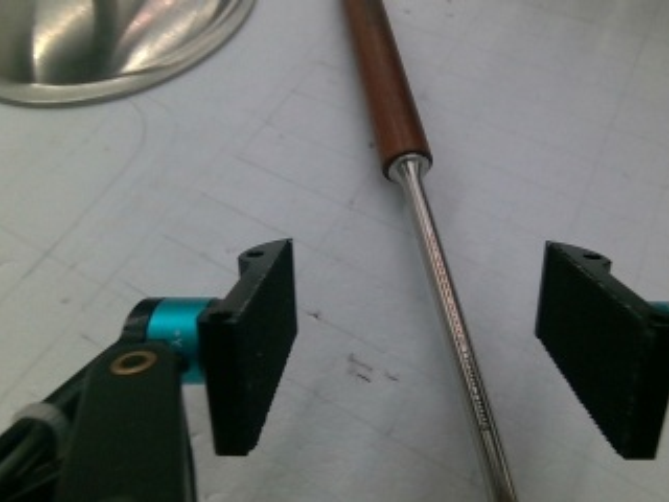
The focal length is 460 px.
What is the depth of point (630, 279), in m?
0.144
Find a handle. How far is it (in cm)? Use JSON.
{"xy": [400, 139], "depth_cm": 14.8}
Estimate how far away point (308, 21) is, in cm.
20.8
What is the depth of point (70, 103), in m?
0.184
